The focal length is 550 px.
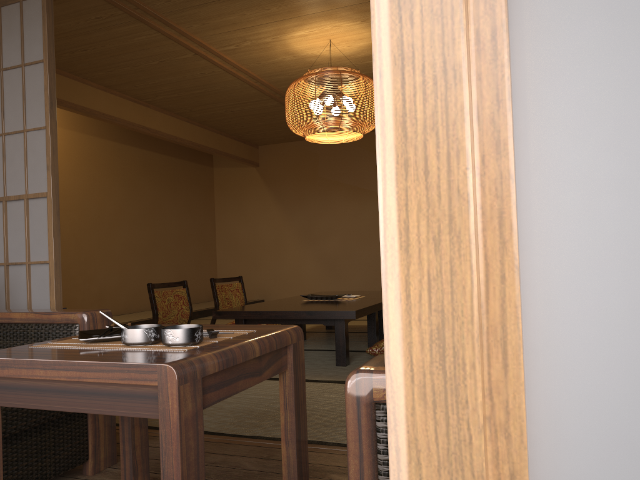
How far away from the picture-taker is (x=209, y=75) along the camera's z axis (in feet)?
17.7

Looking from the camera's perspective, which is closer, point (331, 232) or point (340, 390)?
point (340, 390)

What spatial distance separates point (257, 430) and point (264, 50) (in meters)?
3.57

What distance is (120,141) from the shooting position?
22.9 feet

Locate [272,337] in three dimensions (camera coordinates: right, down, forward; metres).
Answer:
(-0.11, 0.20, 1.27)

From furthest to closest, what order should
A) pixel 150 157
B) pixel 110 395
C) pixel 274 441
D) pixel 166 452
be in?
pixel 150 157
pixel 274 441
pixel 110 395
pixel 166 452

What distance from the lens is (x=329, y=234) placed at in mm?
8261

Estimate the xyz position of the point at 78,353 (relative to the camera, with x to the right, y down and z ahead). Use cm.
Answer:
(-47, 20, 109)

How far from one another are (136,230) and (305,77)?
382 cm

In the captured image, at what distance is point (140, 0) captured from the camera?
3.82m

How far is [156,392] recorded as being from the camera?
3.17ft

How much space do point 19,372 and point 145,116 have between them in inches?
220

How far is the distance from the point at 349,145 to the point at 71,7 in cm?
480

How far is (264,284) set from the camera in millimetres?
8644

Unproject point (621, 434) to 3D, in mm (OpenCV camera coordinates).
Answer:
(1829, 1110, 3361)

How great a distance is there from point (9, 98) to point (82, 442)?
291cm

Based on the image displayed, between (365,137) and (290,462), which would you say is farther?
(365,137)

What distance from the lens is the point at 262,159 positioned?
867 cm

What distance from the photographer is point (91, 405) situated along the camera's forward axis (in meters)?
1.02

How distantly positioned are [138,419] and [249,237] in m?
7.24

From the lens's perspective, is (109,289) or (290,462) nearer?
(290,462)

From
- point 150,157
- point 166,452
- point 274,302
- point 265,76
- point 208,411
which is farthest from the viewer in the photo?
point 150,157

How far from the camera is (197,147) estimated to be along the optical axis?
7.10m
